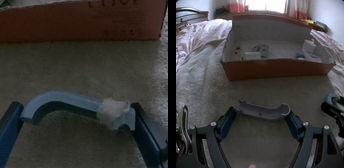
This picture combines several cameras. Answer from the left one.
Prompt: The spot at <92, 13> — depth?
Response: The spot at <92, 13> sits about 12.9cm away.

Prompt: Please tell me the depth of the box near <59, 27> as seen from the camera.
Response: I'd estimate 14.7cm.

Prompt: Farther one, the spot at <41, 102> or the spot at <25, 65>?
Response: The spot at <25, 65>, by depth.

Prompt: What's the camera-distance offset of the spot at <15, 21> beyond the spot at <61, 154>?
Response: It's 2.7cm deeper.

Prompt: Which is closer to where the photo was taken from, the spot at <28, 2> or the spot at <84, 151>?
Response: The spot at <84, 151>, it seems.

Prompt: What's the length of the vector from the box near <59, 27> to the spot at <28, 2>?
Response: Roughly 10.2cm in a straight line.

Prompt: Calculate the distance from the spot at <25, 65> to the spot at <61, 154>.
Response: About 9.0cm.

